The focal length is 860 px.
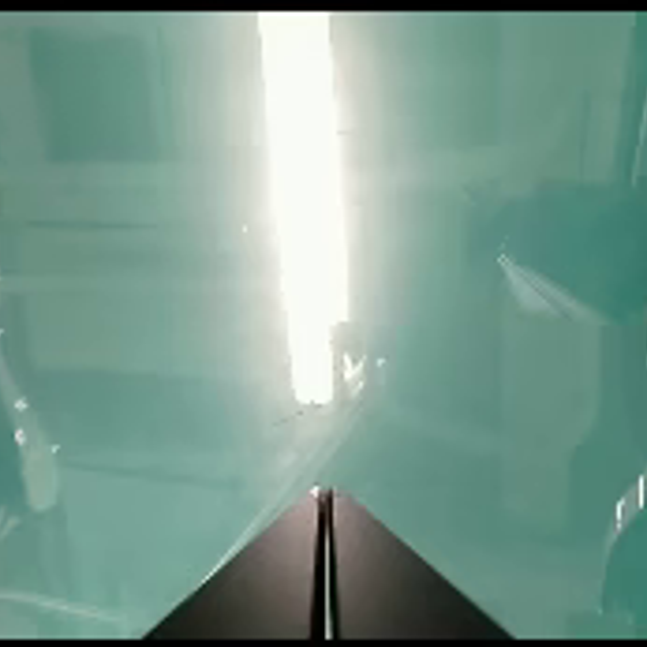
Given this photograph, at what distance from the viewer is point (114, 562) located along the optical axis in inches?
13.82

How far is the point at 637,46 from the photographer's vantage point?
0.24 m

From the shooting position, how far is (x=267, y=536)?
0.14 meters

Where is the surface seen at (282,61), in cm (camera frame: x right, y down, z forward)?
(-1.3, -8.0, 26.7)

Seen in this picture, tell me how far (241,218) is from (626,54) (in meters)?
0.12

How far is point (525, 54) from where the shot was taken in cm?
24.8

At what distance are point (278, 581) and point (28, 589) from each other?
29.0 centimetres

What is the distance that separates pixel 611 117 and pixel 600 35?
22 mm

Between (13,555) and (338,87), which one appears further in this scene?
(13,555)

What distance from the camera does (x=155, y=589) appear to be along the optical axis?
13.75 inches

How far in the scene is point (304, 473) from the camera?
1.020 feet

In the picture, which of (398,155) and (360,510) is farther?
(398,155)

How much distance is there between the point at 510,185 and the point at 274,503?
5.65 inches

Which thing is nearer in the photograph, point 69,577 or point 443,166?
point 443,166

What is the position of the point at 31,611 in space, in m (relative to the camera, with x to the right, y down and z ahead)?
(-0.131, 0.130, 0.374)

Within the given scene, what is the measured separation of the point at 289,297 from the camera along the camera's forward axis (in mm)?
290

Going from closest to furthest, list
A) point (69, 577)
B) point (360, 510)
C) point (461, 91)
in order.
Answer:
point (360, 510)
point (461, 91)
point (69, 577)

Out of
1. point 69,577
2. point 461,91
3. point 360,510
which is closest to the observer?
point 360,510

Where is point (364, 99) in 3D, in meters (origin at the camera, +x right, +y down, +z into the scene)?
(0.012, -0.068, 0.264)

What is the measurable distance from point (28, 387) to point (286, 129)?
0.15m

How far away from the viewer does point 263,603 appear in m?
0.12

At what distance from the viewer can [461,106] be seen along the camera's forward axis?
25.6cm
